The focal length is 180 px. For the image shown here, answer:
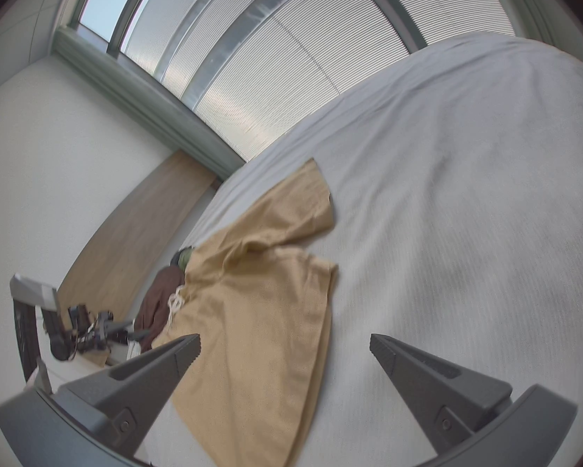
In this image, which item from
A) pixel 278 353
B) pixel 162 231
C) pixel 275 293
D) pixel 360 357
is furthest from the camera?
pixel 162 231

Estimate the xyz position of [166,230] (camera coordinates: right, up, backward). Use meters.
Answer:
(-0.793, 0.026, -1.012)

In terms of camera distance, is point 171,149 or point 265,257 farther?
point 171,149

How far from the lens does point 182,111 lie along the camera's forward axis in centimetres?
104.3

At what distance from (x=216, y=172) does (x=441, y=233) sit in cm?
155.8

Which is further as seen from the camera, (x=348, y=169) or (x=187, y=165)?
(x=187, y=165)

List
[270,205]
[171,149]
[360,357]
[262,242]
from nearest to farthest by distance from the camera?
[360,357] < [262,242] < [270,205] < [171,149]

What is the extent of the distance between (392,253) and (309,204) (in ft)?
0.503

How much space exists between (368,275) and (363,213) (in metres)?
0.074

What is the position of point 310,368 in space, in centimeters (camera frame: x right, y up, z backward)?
(1.6, -10.7, -12.3)

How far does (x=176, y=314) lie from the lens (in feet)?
1.209

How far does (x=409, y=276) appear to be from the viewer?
4.65 inches

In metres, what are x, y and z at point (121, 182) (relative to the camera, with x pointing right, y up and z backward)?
(-1.112, 0.354, -0.899)

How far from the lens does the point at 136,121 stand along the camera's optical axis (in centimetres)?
104.2

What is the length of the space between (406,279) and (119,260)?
3.989 ft

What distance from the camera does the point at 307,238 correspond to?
0.730ft

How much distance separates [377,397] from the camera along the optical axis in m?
0.081

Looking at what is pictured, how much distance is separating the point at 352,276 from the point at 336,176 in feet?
0.587

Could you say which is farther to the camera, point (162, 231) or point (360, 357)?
point (162, 231)

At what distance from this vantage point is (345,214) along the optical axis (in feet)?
0.683

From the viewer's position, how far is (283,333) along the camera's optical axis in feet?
0.542

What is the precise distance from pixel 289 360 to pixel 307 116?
107.1cm

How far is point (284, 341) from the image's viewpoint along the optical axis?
159 mm
